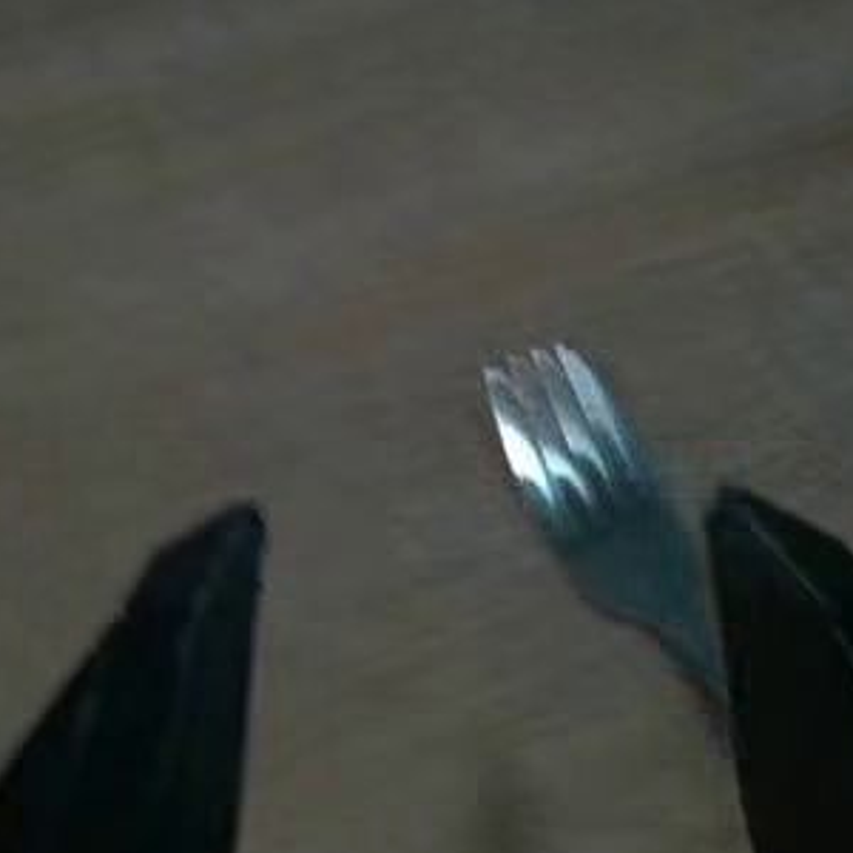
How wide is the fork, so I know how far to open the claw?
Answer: 2.1 cm.
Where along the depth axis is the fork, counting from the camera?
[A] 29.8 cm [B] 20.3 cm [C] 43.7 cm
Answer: [B] 20.3 cm
